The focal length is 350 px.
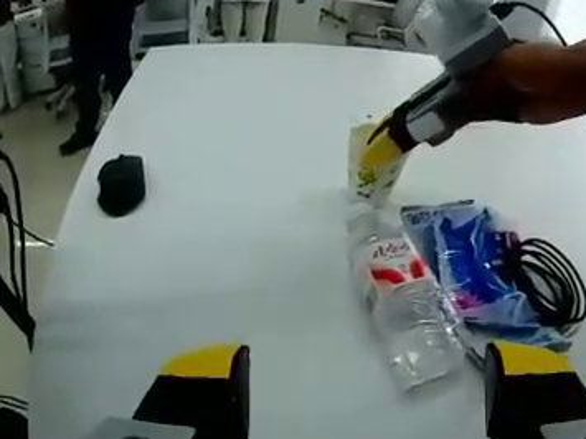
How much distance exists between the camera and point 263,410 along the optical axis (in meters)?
0.22

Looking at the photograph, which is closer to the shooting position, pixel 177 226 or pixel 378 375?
pixel 378 375

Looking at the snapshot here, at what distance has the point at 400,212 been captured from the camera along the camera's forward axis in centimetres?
37.4

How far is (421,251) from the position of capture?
13.10 inches

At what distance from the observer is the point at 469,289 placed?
0.28m

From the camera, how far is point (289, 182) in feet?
1.41

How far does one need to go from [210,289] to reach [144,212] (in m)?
0.14

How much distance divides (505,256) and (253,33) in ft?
9.14

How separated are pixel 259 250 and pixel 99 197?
204mm

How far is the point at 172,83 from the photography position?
0.68 metres

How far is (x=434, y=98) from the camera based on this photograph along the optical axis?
276 millimetres

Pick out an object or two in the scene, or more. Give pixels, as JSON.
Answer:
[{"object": "clear plastic bottle", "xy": [398, 294]}]

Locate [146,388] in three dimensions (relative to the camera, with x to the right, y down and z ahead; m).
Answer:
(-0.117, 0.127, 0.226)

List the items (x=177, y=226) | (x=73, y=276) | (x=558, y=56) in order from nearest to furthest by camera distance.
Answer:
(x=558, y=56), (x=73, y=276), (x=177, y=226)

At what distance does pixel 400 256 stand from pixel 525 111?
17.0cm

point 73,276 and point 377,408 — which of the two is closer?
point 377,408

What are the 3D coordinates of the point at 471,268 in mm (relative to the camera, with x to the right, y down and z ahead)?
(168, 49, 299)

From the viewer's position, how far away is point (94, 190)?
1.286 ft
